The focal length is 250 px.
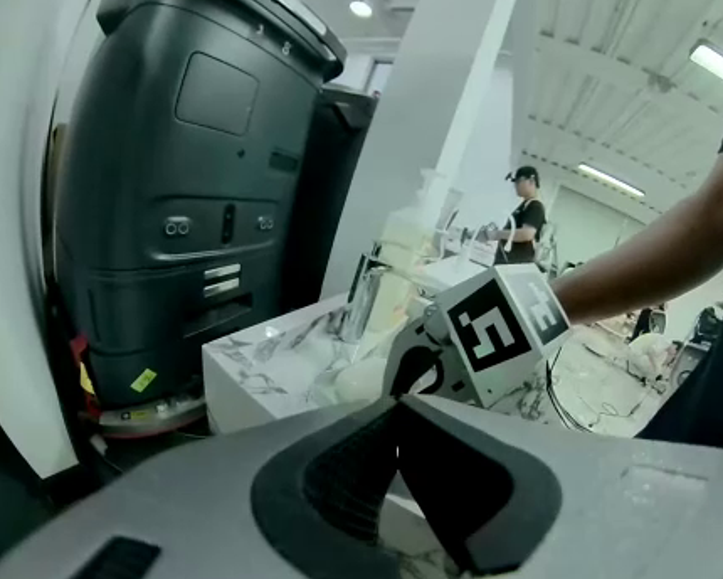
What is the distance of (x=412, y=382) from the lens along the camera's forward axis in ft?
0.861

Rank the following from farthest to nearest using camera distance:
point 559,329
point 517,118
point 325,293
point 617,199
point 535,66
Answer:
point 617,199
point 517,118
point 535,66
point 325,293
point 559,329

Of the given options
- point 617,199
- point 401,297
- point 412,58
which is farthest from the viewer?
point 617,199

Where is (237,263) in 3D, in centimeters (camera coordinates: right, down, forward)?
(-30.5, -6.0, 60.5)

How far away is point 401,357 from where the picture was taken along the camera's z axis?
25.4 cm

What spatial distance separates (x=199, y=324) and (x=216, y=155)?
37.9 cm

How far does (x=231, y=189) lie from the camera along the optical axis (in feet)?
1.627

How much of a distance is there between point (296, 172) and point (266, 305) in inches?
15.83

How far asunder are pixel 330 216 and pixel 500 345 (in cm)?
83.4

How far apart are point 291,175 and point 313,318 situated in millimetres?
439

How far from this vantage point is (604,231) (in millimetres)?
3855

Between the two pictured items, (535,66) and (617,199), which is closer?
(535,66)

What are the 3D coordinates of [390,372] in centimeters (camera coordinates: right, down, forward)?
(3.0, 8.8, 26.2)

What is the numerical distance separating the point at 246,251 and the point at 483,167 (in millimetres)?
5372

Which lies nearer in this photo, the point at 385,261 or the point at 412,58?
the point at 385,261

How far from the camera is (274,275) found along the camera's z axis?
759 mm

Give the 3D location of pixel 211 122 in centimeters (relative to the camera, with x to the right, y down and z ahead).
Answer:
(-28.5, -29.5, 38.1)

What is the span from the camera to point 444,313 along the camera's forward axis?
189 mm

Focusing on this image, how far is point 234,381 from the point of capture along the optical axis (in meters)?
0.238

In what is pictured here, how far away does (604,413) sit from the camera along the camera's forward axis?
1605 mm

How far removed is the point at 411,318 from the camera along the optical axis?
593 mm

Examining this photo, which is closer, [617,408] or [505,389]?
[505,389]

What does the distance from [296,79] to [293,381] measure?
625 mm
